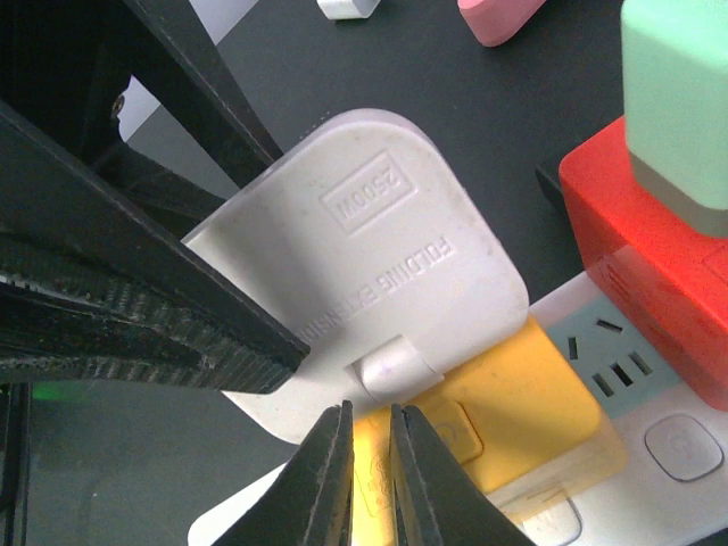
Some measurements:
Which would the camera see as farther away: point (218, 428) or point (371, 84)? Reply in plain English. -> Of point (218, 428) and point (371, 84), the more remote from the camera is point (371, 84).
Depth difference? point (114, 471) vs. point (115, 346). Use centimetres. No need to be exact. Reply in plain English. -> Along the optical axis, point (114, 471) is offset behind point (115, 346) by 20 cm.
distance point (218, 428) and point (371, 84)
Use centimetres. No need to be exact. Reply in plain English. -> The straight-line distance between point (218, 428) and point (371, 84) is 25 cm.
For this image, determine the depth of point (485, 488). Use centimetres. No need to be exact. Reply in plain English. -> From where the picture was taken, point (485, 488) is about 9 cm away.
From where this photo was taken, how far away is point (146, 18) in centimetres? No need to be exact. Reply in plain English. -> Point (146, 18) is at a depth of 7 cm.
